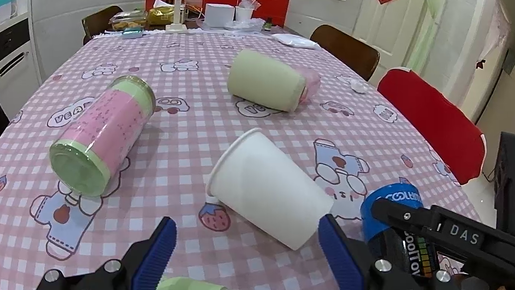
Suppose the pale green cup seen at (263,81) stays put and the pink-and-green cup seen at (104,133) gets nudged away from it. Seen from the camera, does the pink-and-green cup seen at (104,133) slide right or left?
left

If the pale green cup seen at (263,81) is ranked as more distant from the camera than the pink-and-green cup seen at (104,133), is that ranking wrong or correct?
correct

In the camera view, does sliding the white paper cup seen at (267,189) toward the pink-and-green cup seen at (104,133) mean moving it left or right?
left

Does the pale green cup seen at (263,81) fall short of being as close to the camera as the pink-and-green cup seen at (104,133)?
yes

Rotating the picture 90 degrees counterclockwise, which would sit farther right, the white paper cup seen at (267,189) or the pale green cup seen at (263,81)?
the white paper cup

